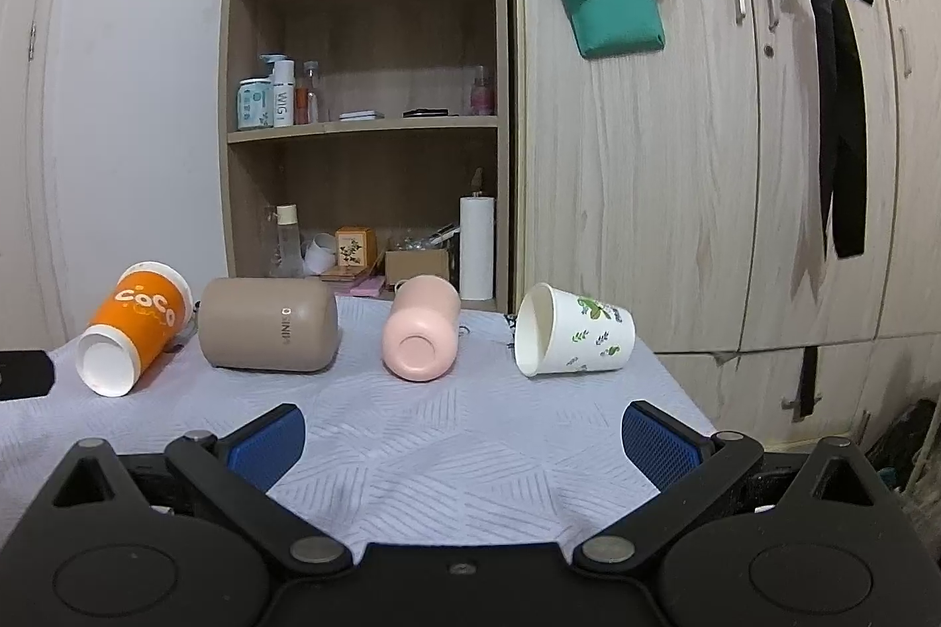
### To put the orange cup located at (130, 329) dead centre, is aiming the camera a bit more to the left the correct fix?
yes

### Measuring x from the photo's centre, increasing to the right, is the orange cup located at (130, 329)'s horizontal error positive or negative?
negative

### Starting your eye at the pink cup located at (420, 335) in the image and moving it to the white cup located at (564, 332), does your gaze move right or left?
right

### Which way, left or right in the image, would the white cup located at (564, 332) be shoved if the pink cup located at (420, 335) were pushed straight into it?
right

